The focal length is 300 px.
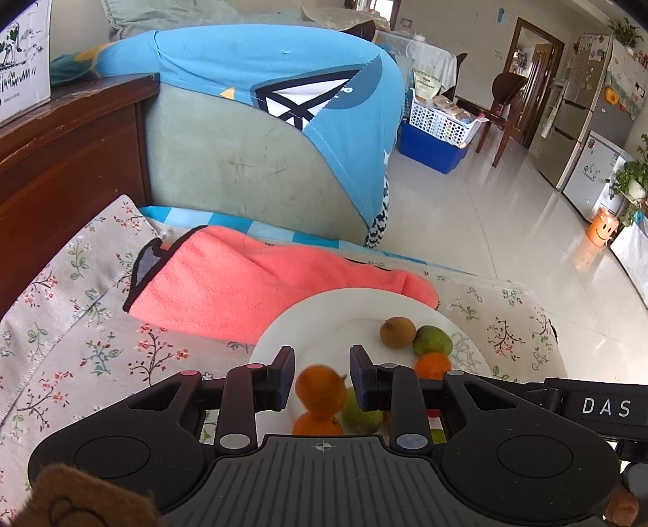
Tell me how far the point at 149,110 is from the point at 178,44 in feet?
0.322

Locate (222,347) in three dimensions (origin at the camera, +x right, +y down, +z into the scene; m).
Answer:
(-0.082, 0.053, 0.230)

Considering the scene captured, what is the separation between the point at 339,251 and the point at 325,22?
173.5 cm

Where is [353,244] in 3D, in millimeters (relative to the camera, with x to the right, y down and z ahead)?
(35, -45, 369)

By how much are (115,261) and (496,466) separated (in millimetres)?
346

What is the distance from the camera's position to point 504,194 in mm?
1603

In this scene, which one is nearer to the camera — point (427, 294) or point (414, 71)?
point (427, 294)

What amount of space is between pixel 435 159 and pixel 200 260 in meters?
1.613

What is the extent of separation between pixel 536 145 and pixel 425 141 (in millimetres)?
2391

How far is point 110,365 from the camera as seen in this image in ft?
0.627

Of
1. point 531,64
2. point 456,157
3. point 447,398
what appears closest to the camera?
point 447,398

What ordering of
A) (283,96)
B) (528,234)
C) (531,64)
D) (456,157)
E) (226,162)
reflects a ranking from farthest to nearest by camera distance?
(531,64), (456,157), (528,234), (226,162), (283,96)

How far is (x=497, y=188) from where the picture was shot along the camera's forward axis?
166.0 cm

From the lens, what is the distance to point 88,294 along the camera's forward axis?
227 millimetres

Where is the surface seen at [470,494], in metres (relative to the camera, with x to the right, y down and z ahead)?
(0.027, 0.040, 0.042)

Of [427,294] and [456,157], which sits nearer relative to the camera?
[427,294]

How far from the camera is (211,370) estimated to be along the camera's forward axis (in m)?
0.212

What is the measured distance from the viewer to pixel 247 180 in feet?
1.134

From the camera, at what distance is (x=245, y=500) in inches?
1.69

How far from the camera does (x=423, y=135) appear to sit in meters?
1.479

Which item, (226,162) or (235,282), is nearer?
(235,282)

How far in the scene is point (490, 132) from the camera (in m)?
2.191

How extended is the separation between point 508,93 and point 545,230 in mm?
1120
